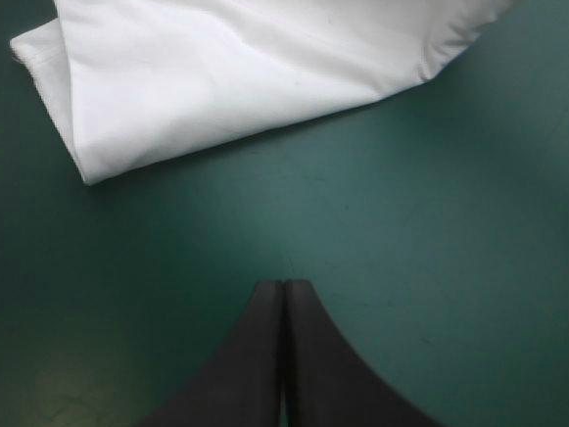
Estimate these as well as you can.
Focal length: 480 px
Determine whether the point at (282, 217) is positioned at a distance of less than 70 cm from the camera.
yes

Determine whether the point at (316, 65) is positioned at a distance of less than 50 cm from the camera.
yes

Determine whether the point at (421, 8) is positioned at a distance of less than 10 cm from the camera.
no

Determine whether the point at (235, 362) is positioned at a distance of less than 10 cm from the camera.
yes

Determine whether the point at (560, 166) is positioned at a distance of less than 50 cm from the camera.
yes

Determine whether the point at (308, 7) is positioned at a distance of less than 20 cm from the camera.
no

